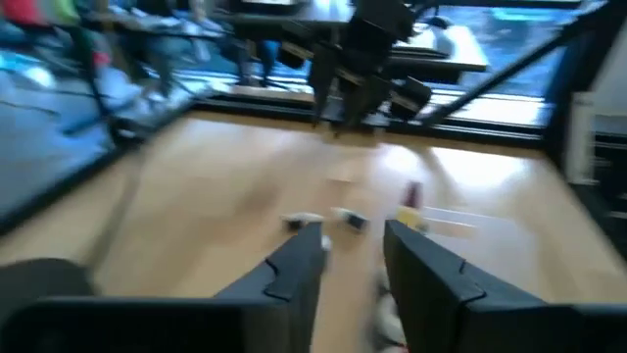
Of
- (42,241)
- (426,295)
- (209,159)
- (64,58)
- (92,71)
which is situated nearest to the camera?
(426,295)

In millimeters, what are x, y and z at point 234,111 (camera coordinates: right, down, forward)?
(-179, -150, 696)

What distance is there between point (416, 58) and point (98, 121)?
2.840 meters

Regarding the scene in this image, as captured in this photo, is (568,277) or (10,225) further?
(10,225)

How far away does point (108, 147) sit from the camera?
0.534 m

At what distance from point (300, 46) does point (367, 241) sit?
0.796ft

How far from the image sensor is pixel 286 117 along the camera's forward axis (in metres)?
0.677

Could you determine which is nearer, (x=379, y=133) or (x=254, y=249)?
(x=254, y=249)

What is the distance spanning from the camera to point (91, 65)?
2.747 metres

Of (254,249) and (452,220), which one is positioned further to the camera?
(452,220)

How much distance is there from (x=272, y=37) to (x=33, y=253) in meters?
0.790

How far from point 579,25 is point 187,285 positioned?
0.644 metres

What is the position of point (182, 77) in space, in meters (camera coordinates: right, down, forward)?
(-1.239, -0.944, 2.932)

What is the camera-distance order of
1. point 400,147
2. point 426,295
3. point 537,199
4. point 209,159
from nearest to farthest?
point 426,295 → point 537,199 → point 209,159 → point 400,147

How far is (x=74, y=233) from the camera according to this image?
1.261 ft

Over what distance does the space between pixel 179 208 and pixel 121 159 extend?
0.192 meters

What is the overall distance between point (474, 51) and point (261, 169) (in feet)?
2.566

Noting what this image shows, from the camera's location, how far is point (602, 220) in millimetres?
422

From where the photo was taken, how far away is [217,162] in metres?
0.532

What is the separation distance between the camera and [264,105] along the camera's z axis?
0.706 meters

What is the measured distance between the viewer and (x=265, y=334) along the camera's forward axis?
0.042m

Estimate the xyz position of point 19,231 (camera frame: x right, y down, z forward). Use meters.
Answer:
(-0.364, 0.064, 0.385)

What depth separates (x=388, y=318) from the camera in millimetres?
201
